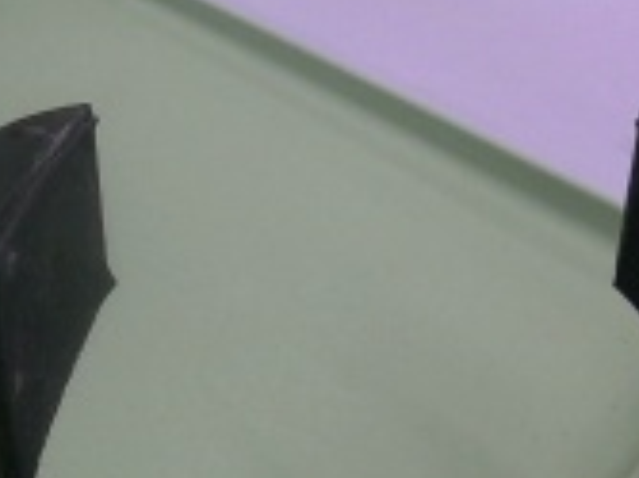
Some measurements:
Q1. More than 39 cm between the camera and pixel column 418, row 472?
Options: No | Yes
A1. No

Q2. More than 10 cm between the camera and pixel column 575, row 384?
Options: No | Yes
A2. Yes

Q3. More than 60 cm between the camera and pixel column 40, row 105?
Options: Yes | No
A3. No

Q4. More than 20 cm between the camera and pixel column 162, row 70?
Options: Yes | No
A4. Yes

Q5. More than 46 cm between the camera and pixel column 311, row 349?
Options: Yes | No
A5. No

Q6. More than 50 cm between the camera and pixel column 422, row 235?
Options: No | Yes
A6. No

